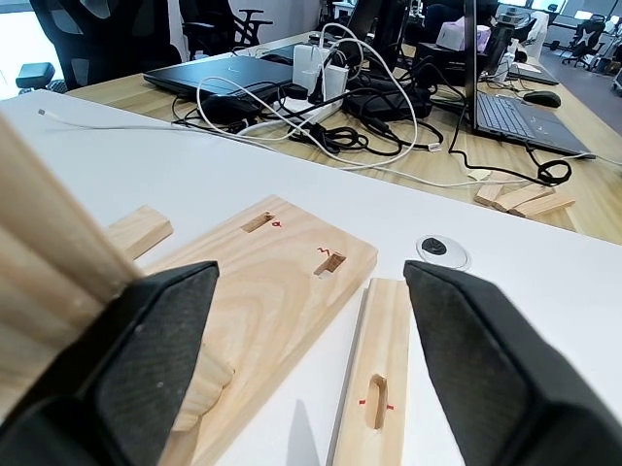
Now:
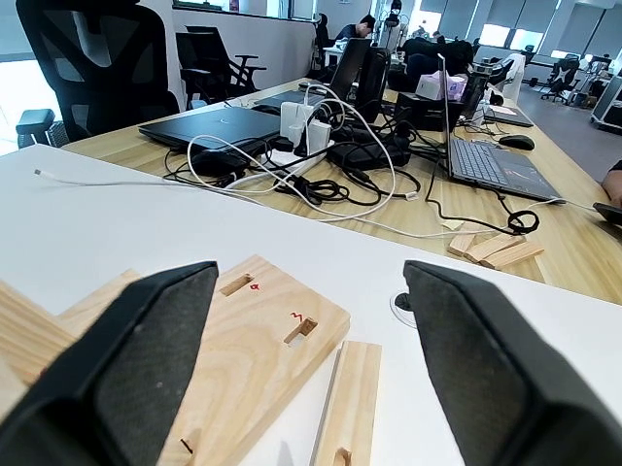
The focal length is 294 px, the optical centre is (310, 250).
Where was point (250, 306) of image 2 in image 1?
[274, 242]
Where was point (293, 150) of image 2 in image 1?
[307, 98]
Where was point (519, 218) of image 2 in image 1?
[548, 170]
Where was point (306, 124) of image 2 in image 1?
[322, 67]
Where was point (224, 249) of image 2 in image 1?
[241, 193]
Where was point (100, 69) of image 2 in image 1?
[99, 21]
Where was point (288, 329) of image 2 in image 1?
[316, 262]
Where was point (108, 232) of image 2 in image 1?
[119, 173]
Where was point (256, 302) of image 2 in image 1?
[279, 238]
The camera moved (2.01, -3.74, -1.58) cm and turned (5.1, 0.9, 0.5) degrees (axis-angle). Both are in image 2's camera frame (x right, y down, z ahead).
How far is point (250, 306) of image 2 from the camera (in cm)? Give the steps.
Same point in image 1: (274, 242)
Lens distortion: small
Corrected for the turn = (274, 242) rotated by (-5.1, -0.9, -0.5) degrees = (269, 269)
Disparity in y = 269 − 306 = -37 px
Pixels from centre = 269 − 250 = 19 px
Depth = (focal length × move down − pixels from centre × move ahead) ÷ disparity = (294 × (-3.74) − 19 × (-1.58)) ÷ (-37) = (-1099.56 − (-30.02)) ÷ (-37) = -1069.54 ÷ (-37) = 28.9 cm
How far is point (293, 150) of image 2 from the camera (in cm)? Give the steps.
Same point in image 1: (307, 98)
Lens distortion: small
Corrected for the turn = (307, 98) rotated by (-5.1, -0.9, -0.5) degrees = (301, 130)
Disparity in y = 130 − 150 = -20 px
Pixels from centre = 130 − 250 = -120 px
Depth = (focal length × move down − pixels from centre × move ahead) ÷ disparity = (294 × (-3.74) − (-120) × (-1.58)) ÷ (-20) = (-1099.56 − 189.6) ÷ (-20) = -1289.16 ÷ (-20) = 64.5 cm
